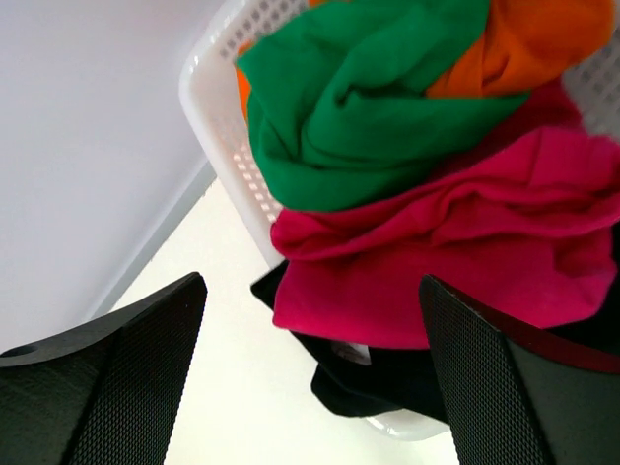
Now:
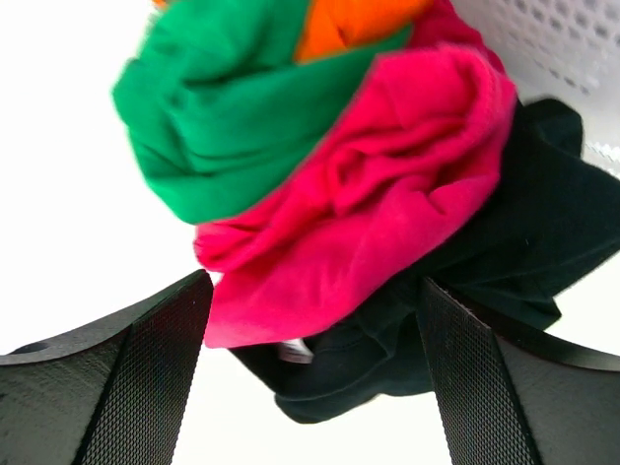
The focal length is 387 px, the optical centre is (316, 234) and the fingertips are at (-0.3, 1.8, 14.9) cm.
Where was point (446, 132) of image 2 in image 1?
[570, 205]
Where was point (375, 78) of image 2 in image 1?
[523, 138]
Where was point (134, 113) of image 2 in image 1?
[273, 95]
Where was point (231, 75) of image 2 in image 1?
[380, 89]
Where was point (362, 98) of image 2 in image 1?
[505, 151]
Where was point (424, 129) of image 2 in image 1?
[552, 196]
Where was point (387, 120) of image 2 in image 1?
[520, 177]
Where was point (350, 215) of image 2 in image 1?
[444, 247]
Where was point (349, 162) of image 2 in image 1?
[461, 199]
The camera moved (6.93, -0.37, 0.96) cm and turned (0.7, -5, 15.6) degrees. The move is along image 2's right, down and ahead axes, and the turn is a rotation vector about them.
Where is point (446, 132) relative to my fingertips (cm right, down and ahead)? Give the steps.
In image 1: (570, 205)
Lens distortion: small
Corrected for the turn = (570, 205) rotated by (-0.7, 5, -15.6) degrees = (602, 132)
Parallax in x = 602 - 446 = 156 px
Pixels from centre = 602 - 316 = 286 px
Depth = (focal length * move right - pixels from centre * move ahead) / parallax = (387 * 6.93 - 286 * 0.96) / 156 = (2681.91 - 274.56) / 156 = 2407.35 / 156 = 15.4 cm
Right of the camera = (x - centre x) * depth / focal length = (446 - 316) * 15.4 / 387 = 5.2 cm
Down from the camera = (y - centre y) * depth / focal length = (132 - 234) * 15.4 / 387 = -4.1 cm
From the fingertips = (right, down, depth) - fingertips = (5.2, -4.1, 15.4) - (-0.3, 1.8, 14.9) = (5.5, -5.9, 0.5) cm
Is that point where the fingertips would close? no
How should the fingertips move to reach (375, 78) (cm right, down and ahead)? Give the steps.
In image 1: (523, 138)
Lens distortion: small
Corrected for the turn = (523, 138) rotated by (-0.7, 5, -15.6) degrees = (532, 79)
Parallax in x = 532 - 375 = 157 px
Pixels from centre = 532 - 316 = 216 px
Depth = (focal length * move right - pixels from centre * move ahead) / parallax = (387 * 6.93 - 216 * 0.96) / 157 = (2681.91 - 207.36) / 157 = 2474.55 / 157 = 15.8 cm
Right of the camera = (x - centre x) * depth / focal length = (375 - 316) * 15.8 / 387 = 2.4 cm
Down from the camera = (y - centre y) * depth / focal length = (78 - 234) * 15.8 / 387 = -6.4 cm
From the fingertips = (right, down, depth) - fingertips = (2.4, -6.4, 15.8) - (-0.3, 1.8, 14.9) = (2.7, -8.2, 0.9) cm
Is that point where the fingertips would close? no
